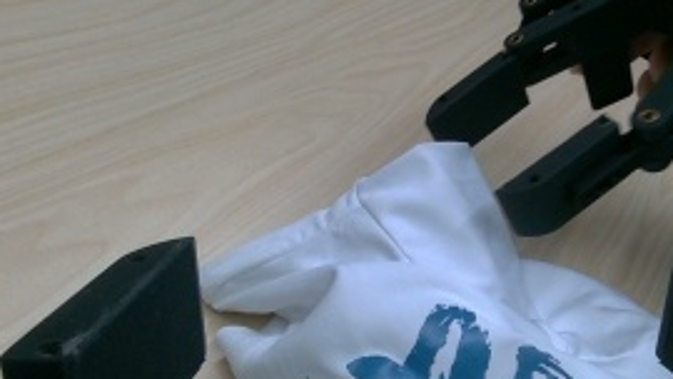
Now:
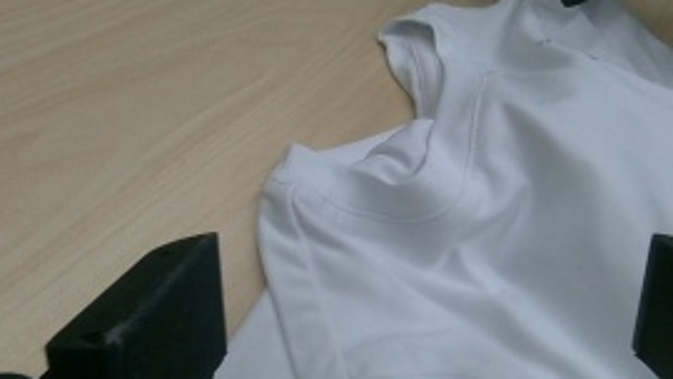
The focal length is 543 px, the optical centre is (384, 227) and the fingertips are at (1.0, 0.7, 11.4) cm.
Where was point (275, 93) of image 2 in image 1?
[324, 154]
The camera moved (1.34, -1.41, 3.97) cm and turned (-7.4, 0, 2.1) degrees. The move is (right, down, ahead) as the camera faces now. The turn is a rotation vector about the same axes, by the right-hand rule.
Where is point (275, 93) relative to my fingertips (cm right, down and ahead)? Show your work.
In image 1: (324, 154)
Lens distortion: small
With the camera's turn undone = (324, 154) rotated by (7.4, 0, -2.1) degrees = (318, 83)
Disparity in x = 318 - 275 = 43 px
Pixels from centre = 318 - 384 = -66 px
Depth = (focal length * move right - pixels from centre * move ahead) / disparity = (543 * 1.34 - (-66) * 3.97) / 43 = (727.62 - (-262.02)) / 43 = 989.64 / 43 = 23.0 cm
Right of the camera = (x - centre x) * depth / focal length = (275 - 384) * 23.0 / 543 = -4.6 cm
Down from the camera = (y - centre y) * depth / focal length = (93 - 227) * 23.0 / 543 = -5.7 cm
Offset = (right, down, depth) - fingertips = (-4.6, -5.7, 23.0) - (1.0, 0.7, 11.4) = (-5.6, -6.4, 11.6) cm
If I closed now, would that point be between the fingertips? no
